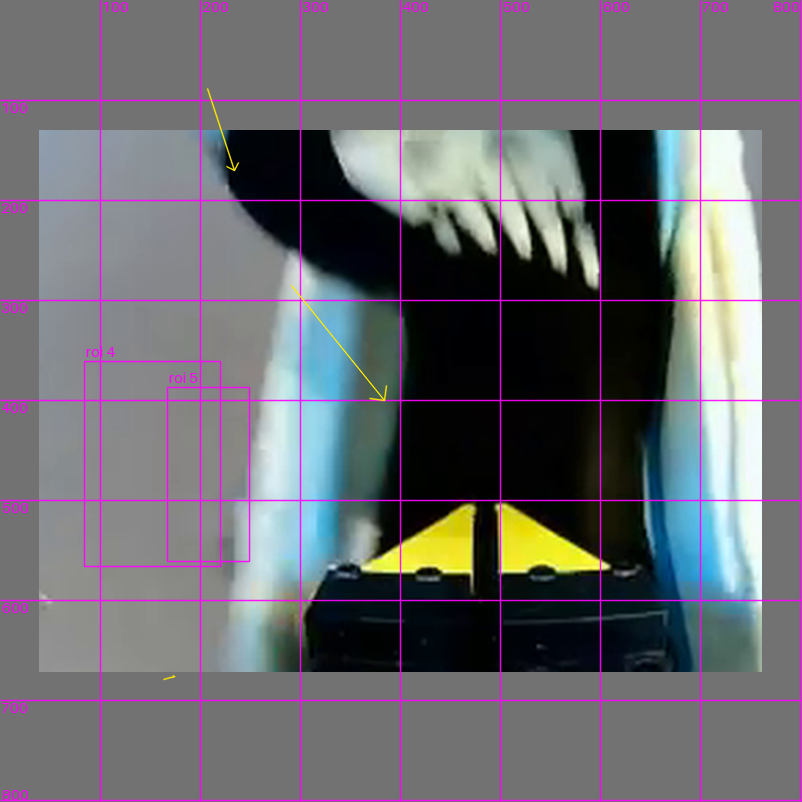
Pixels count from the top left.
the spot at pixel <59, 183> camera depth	19.7 cm
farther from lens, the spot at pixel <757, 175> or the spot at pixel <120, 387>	the spot at pixel <120, 387>
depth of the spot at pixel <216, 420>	18.2 cm
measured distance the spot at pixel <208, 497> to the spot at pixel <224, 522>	0.9 cm
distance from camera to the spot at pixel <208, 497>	18.3 cm
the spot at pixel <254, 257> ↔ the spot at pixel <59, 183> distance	10.2 cm
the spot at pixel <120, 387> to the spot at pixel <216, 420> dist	4.1 cm
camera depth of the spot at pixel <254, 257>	18.1 cm
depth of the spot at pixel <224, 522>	18.2 cm
